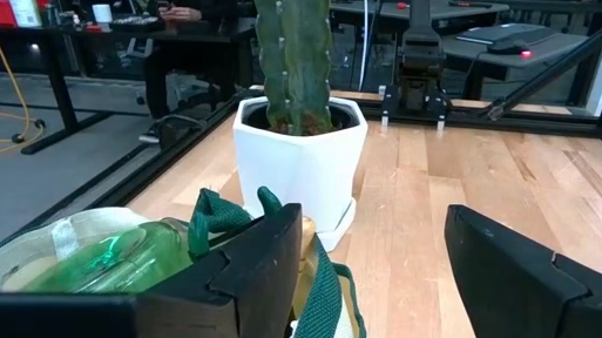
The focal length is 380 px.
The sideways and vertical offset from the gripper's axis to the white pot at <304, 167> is 4.0 centimeters left and 7.1 centimeters down.
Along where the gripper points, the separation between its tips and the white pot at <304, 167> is 21.5 centimeters.
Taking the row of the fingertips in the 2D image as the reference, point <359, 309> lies below it.
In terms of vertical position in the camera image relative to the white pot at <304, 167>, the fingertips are further down.
